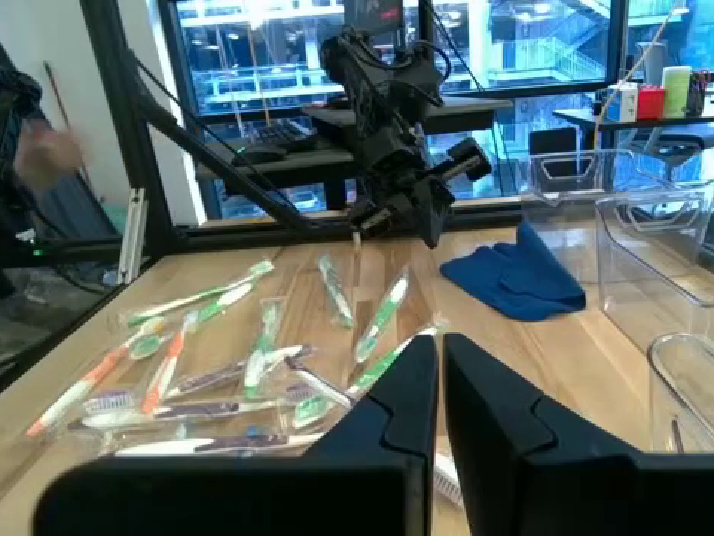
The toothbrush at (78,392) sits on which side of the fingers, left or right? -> Left
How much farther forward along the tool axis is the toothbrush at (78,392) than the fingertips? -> 240 mm
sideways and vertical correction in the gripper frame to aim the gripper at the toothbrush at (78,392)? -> Left 280 mm, down 181 mm
